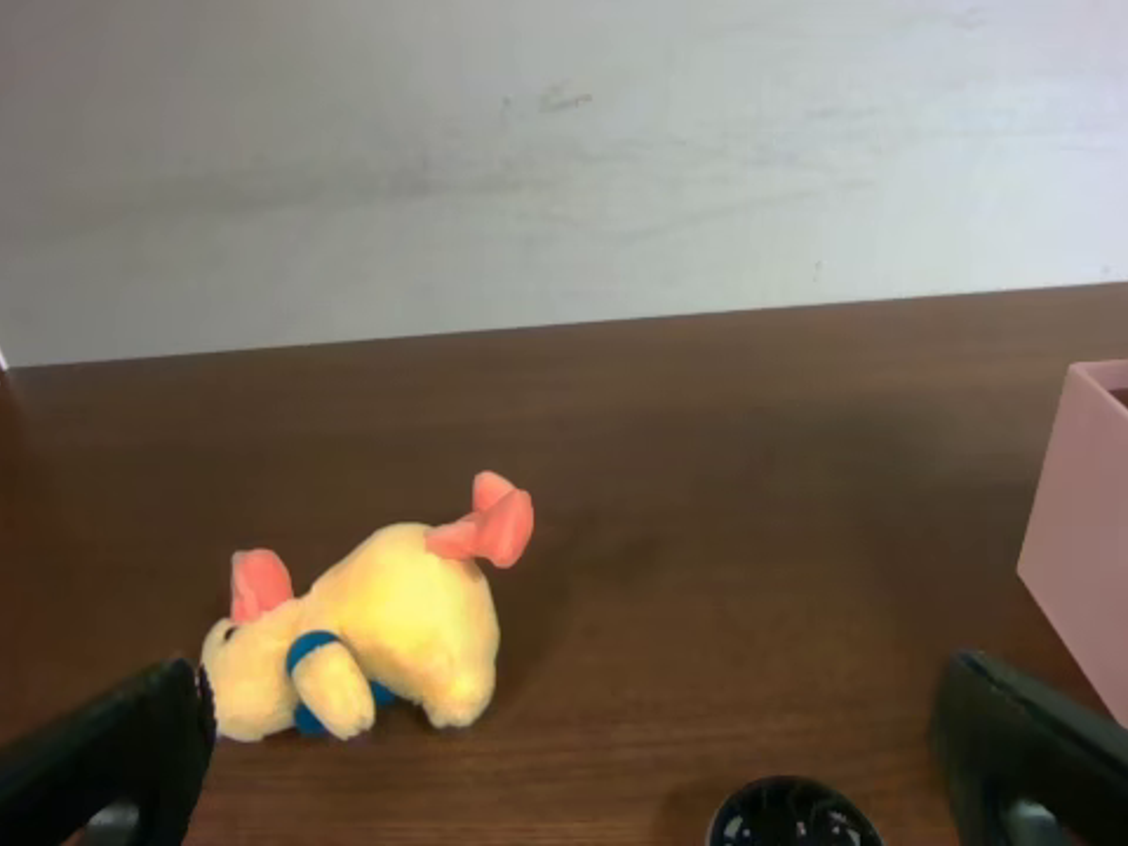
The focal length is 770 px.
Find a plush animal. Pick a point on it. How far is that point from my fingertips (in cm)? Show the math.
Where the fingertips would meet: at (569, 695), depth ≈ 9.5 cm
Plush animal: at (388, 635), depth ≈ 28.3 cm
Forward = object depth - fingertip depth = 28.3 - 9.5 = 18.8 cm
Right of the fingertips ≈ -6.9 cm
Down from the fingertips ≈ 4.4 cm
Straight-line distance = sqrt(forward^2 + right^2 + down^2) = sqrt(18.8^2 + (-6.9)^2 + 4.4^2) = 20.5 cm
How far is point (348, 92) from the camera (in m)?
0.543
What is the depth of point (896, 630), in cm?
31.5
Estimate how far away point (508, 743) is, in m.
0.286
